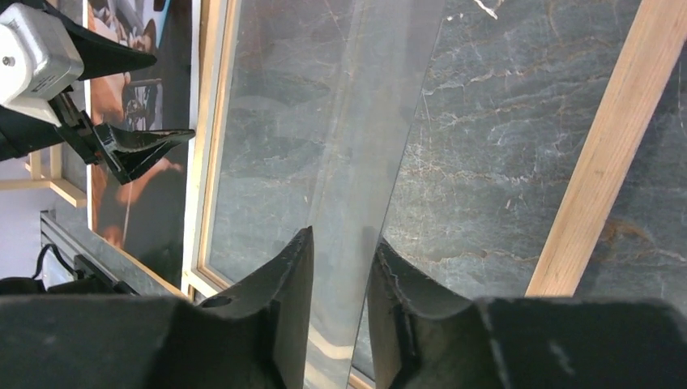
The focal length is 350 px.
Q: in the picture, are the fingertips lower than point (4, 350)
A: No
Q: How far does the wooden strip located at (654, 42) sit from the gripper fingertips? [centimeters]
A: Approximately 16.2 centimeters
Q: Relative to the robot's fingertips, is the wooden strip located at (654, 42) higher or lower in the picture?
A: Higher
